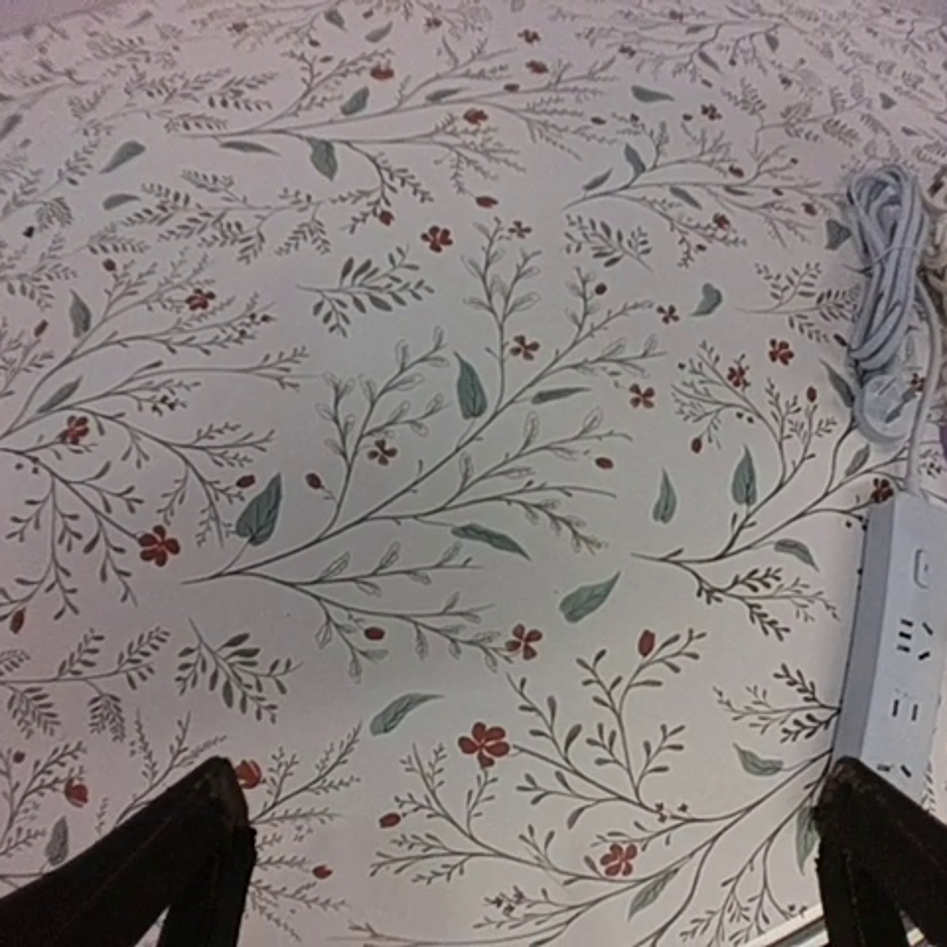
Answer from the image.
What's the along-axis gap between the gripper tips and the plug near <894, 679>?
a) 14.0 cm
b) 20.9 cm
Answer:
a) 14.0 cm
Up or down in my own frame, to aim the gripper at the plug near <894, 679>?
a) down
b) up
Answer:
a) down
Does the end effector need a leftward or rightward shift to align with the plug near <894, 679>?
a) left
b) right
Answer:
b) right
